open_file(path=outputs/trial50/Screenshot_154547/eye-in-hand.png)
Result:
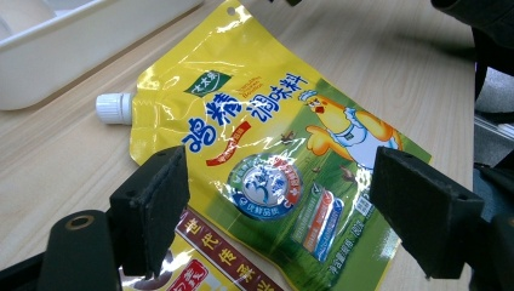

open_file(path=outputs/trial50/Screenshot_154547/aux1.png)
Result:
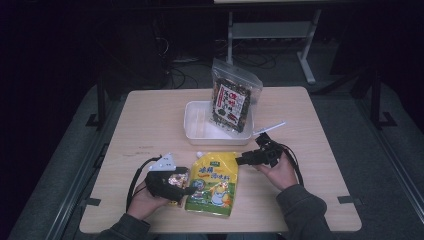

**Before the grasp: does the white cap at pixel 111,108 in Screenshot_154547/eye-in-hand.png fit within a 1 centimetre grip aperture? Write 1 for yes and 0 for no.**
0

